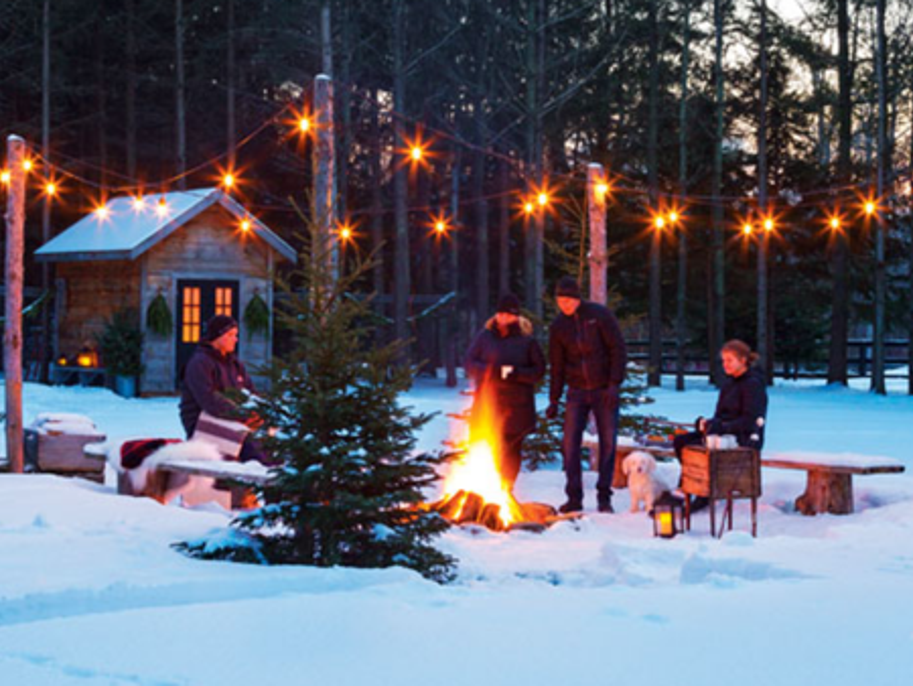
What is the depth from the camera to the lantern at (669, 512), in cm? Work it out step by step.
Edges: (667, 492), (667, 538)
Real size across the view ≈ 36.4 cm
Size in pixels = 538 − 492 = 46 px
Focal length ≈ 1130 px
Depth = focal length × real size ÷ size in pixels = 1130 × 36.4 ÷ 46 = 894.2 cm
